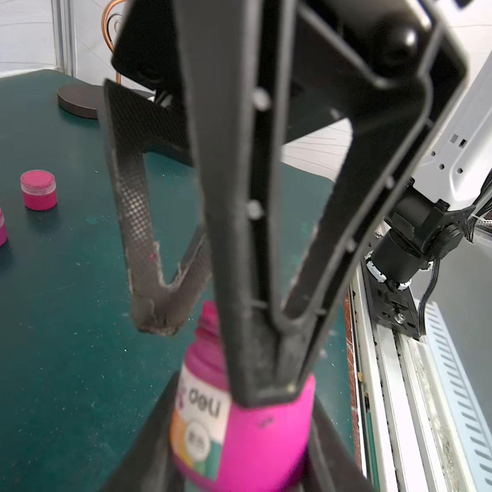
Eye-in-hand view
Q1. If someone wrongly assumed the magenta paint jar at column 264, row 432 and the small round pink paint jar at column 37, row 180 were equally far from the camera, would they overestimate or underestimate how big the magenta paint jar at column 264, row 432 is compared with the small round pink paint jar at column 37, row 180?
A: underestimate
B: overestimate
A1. B

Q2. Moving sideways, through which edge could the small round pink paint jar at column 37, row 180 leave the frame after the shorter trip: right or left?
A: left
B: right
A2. A

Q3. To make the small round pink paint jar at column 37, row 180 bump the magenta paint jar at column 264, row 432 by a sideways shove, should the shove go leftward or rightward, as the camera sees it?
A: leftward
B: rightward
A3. B

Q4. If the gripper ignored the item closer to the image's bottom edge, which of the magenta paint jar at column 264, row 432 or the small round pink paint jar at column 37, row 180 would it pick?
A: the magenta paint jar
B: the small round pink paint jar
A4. B

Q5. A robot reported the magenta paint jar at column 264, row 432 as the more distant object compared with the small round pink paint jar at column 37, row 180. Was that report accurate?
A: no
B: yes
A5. A

